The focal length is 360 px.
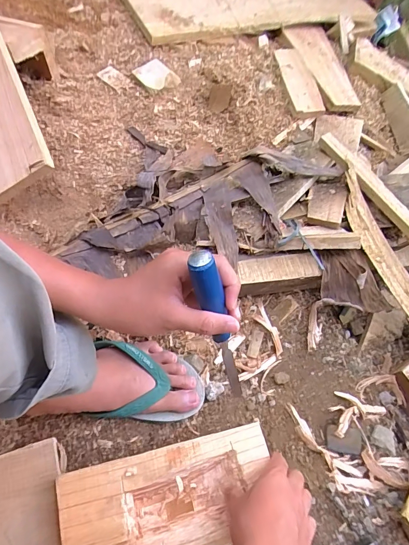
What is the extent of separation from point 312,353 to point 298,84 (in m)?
0.543

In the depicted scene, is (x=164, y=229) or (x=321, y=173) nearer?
(x=164, y=229)

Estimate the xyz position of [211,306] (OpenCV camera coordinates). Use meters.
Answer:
(0.006, 0.031, 0.320)

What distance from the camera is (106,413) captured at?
0.465 m

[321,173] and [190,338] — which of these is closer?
[190,338]

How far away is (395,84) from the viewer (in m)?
0.803

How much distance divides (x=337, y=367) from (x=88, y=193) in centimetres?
50.4

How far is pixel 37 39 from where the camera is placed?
599mm

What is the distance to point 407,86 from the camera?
0.826 meters

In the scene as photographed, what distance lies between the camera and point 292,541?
33.6cm

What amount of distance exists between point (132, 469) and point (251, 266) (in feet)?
1.064

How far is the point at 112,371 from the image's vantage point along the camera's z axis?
47.2cm

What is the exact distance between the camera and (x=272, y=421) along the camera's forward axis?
1.737ft

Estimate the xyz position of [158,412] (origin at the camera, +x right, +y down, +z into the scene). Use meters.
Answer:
(-0.064, 0.193, 0.490)

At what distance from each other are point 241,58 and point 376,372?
669 mm

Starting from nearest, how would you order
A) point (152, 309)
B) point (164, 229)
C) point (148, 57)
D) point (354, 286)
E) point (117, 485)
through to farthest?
1. point (152, 309)
2. point (117, 485)
3. point (164, 229)
4. point (354, 286)
5. point (148, 57)

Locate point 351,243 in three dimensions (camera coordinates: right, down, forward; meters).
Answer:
(0.232, -0.046, 0.562)

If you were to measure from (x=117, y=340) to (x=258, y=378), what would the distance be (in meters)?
0.226

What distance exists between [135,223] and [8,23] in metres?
0.447

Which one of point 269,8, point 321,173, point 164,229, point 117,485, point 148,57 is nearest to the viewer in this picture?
point 117,485

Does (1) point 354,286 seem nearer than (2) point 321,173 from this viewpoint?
Yes

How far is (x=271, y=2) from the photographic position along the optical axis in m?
0.811

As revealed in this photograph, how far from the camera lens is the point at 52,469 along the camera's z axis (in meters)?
0.460
